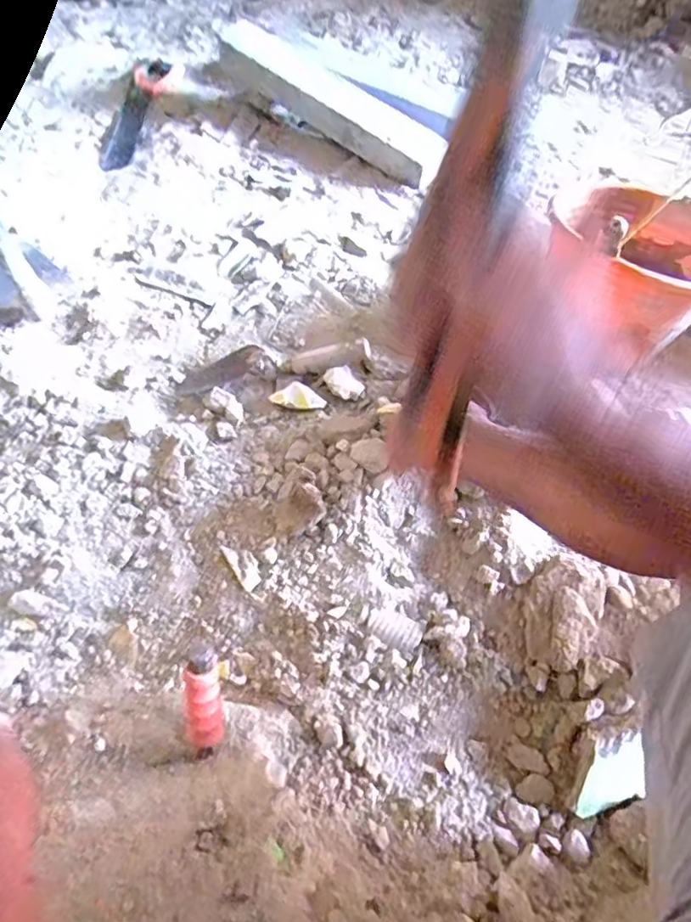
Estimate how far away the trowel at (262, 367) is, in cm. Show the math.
Edges: (182, 380), (371, 349)
True size ≈ 30.4 cm
Size in pixels = √((371 - 182)² + (380 - 349)²) = 192 px
Focal length ≈ 590 px
Depth = focal length · true size / size in pixels = 590 · 30.4 / 192 = 93.4 cm
